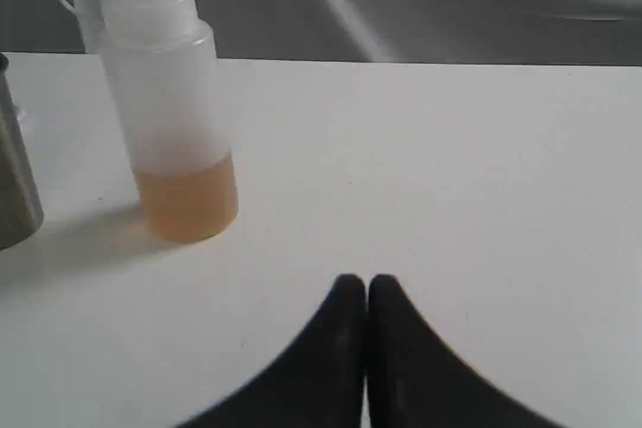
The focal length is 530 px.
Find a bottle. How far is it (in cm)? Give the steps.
Position in the image: (159, 46)
Edges: (121, 124), (218, 110)
Size in pixels = sqrt((218 - 121)^2 + (124 - 110)^2) = 98 px
Actual size ≈ 6.1 cm
Distance from the camera = focal length * actual size / size in pixels = 530 * 6.1 / 98 = 33.0 cm
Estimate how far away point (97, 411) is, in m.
0.28
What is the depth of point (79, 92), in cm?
57.7
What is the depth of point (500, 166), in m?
0.48
